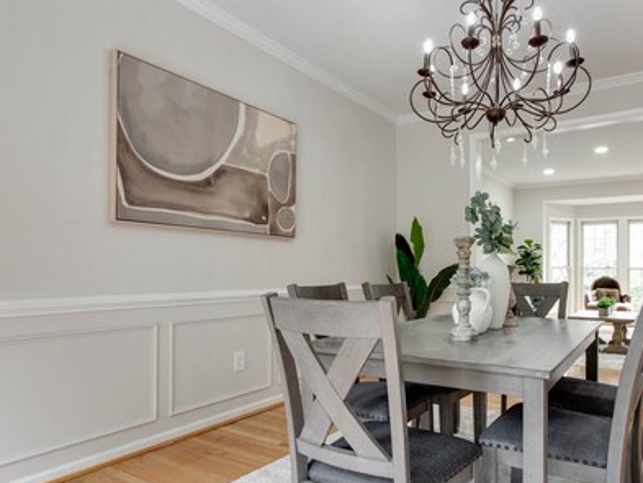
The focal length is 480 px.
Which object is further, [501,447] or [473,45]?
[473,45]

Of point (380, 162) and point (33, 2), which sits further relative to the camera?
point (380, 162)

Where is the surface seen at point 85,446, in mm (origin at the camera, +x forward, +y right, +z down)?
(2456, -1121, 999)

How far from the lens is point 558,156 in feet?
20.2

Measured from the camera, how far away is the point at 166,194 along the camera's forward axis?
2800 millimetres

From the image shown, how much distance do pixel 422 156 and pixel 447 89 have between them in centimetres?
93

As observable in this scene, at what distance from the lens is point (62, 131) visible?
2.44 m

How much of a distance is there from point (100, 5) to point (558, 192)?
7.72 metres

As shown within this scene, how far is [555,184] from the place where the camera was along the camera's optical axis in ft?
26.6

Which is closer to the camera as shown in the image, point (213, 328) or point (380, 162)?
point (213, 328)

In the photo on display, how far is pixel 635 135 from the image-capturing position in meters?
5.07

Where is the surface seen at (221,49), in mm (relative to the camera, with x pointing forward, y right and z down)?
(3165, -596, -1191)

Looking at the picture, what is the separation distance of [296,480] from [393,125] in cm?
410

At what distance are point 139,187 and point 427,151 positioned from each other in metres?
2.94

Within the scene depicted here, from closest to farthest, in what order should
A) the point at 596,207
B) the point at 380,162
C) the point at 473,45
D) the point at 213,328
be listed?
the point at 473,45, the point at 213,328, the point at 380,162, the point at 596,207

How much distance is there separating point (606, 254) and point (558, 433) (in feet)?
28.1

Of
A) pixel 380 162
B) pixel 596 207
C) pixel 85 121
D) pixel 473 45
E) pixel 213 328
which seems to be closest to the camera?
pixel 473 45

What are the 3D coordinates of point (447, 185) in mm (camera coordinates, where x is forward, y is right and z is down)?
(4577, 1255, -544)

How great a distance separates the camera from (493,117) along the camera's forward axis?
2.24 meters

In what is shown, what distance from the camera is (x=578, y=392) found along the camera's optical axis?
1786 millimetres

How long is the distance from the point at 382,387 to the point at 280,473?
0.71 meters

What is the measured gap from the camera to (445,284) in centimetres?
443

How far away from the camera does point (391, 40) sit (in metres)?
3.27
